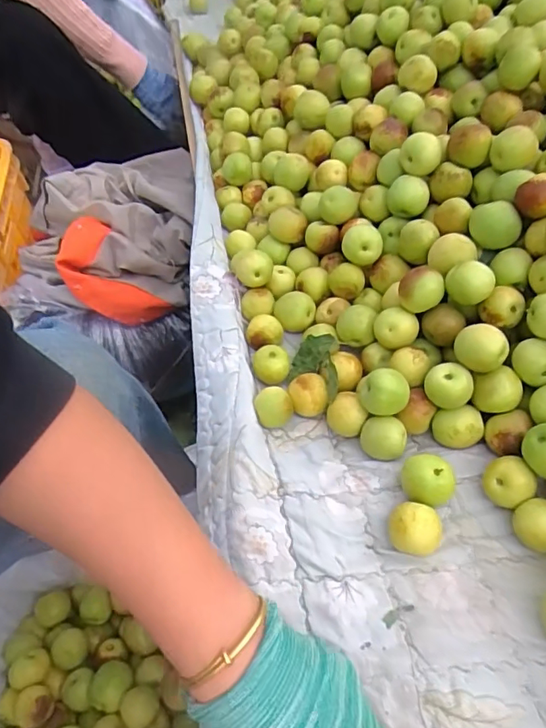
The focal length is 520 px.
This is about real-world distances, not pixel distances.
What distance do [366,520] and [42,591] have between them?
0.400 m

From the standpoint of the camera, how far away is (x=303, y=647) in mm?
268

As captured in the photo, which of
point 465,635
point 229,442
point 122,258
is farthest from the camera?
point 122,258

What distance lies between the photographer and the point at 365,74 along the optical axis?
59.4 centimetres

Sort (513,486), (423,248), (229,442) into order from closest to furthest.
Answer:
(513,486) → (229,442) → (423,248)

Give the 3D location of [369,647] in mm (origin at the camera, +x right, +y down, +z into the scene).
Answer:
(61, 180, 332)

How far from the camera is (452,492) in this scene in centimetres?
38.0

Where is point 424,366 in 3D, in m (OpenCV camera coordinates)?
(0.122, 0.002, 0.421)

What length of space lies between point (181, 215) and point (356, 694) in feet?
1.910

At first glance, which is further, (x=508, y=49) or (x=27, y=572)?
(x=27, y=572)

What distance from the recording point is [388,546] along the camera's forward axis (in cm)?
37.2

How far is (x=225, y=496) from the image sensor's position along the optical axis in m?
0.390

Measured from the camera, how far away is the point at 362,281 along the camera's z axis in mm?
486

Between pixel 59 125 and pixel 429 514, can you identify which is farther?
pixel 59 125

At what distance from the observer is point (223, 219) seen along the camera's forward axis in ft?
1.976

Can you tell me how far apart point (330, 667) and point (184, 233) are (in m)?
0.548

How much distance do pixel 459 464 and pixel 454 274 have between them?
148 millimetres

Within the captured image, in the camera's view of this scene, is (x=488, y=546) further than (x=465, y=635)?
Yes

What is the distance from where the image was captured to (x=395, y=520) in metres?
0.358

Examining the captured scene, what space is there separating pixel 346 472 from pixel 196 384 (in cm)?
15.2

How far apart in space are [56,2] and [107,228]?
41.3 centimetres

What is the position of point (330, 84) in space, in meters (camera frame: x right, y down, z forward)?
(0.067, -0.327, 0.609)

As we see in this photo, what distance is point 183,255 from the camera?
701 millimetres
